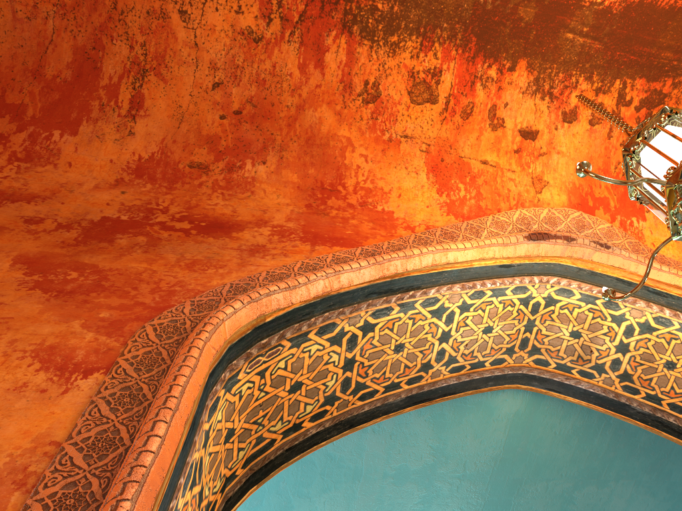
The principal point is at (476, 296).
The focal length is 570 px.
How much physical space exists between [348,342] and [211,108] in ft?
5.79

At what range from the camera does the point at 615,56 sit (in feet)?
13.1

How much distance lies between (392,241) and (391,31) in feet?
4.80

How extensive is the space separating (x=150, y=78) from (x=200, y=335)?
222 cm

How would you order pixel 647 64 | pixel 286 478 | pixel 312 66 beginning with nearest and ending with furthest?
pixel 312 66 < pixel 647 64 < pixel 286 478

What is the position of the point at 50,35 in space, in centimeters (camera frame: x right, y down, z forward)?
(-253, -153, 332)

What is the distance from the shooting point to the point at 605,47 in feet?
12.9

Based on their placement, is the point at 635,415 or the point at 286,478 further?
the point at 286,478

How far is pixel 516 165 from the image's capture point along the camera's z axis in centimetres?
401

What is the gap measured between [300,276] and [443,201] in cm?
133

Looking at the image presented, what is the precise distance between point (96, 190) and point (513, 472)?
144 inches

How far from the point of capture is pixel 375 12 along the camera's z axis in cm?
361

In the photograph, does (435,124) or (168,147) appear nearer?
(168,147)

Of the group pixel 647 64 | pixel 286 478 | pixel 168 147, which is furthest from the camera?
pixel 286 478

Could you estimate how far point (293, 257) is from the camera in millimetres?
2953

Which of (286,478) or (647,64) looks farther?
(286,478)

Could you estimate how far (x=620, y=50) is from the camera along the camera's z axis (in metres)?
3.97

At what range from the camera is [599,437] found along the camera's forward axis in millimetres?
4820

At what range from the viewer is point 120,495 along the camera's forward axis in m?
1.48

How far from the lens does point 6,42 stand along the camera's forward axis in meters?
3.27

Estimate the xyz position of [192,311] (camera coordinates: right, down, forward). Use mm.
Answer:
(-1183, 62, 2351)

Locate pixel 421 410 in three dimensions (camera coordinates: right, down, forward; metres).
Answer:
(-0.41, 0.87, 4.34)

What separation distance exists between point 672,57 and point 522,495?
3731mm
